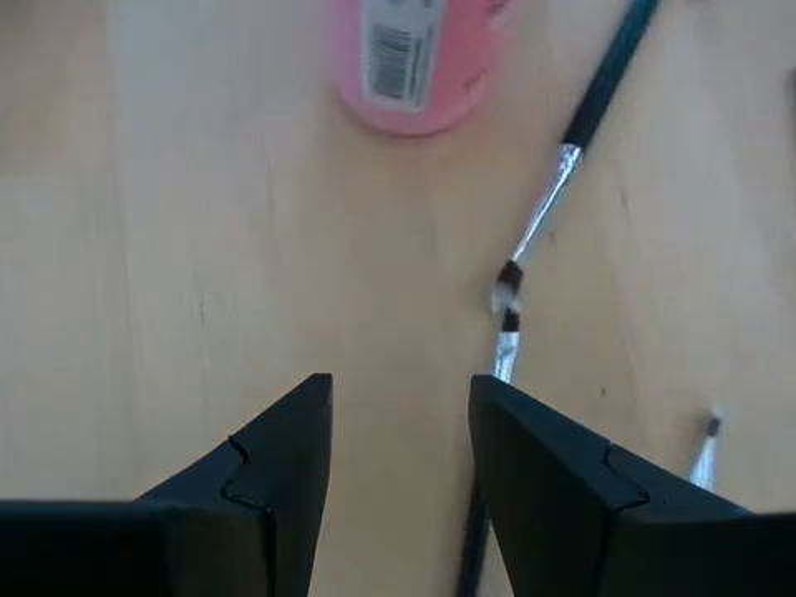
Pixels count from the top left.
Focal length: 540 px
How far does the hand have to reach forward to get level with the pink bottle? I need it in cm. A rough figure will do.
=> 4
How far does the hand have to reach forward to get level with the thin brush located at x=607, y=77? I need it in cm. A rough figure will do.
=> 8
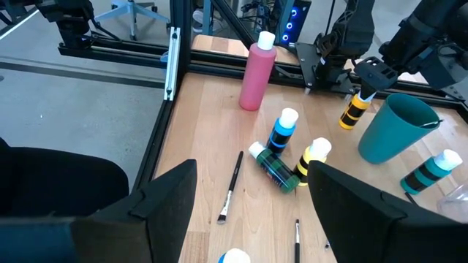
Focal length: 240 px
How far does the hand have to reach forward to get level with the blue bottle located at x=285, y=124? I need it in cm. A rough figure will do.
=> 27
How far does the hand have to reach forward to get level with the cup located at x=393, y=131? I need it in cm. A rough figure will do.
=> 27
